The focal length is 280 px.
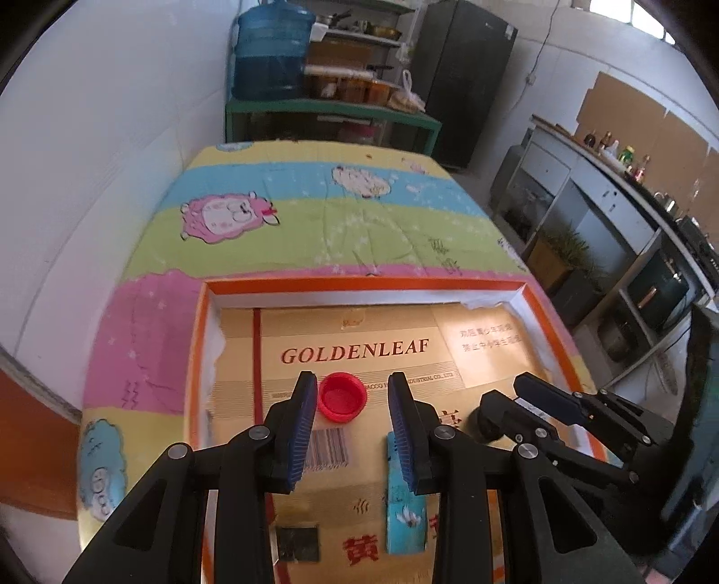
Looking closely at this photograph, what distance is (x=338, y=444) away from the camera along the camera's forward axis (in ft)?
0.507

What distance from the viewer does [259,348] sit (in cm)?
18.8

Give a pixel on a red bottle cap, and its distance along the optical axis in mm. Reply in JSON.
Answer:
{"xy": [342, 397], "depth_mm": 171}

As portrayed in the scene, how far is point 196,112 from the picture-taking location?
400mm

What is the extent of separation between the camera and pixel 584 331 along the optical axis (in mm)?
944

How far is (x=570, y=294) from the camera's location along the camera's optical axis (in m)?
1.015

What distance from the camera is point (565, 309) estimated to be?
1050 millimetres

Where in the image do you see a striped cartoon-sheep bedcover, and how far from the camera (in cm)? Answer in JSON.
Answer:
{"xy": [314, 224], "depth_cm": 29.6}

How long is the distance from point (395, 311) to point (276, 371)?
4.34 inches

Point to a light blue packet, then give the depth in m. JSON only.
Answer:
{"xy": [405, 507], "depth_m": 0.127}

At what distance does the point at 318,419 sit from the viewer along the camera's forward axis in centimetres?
16.2

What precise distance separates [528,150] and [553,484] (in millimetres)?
1622

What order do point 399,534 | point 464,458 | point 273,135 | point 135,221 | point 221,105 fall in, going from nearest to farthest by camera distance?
point 464,458 < point 399,534 < point 135,221 < point 221,105 < point 273,135

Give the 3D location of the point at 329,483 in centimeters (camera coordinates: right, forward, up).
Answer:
(-1.5, 13.9, -10.3)

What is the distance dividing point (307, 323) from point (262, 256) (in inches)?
3.52

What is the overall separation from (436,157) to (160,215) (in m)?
2.185

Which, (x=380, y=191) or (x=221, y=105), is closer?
(x=380, y=191)

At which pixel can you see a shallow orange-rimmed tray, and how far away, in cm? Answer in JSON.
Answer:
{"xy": [359, 285], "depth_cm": 21.2}

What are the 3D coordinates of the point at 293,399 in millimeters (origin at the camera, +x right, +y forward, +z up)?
(-23, 98, -34)

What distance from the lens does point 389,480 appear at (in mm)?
140

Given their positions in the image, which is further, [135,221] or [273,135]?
[273,135]
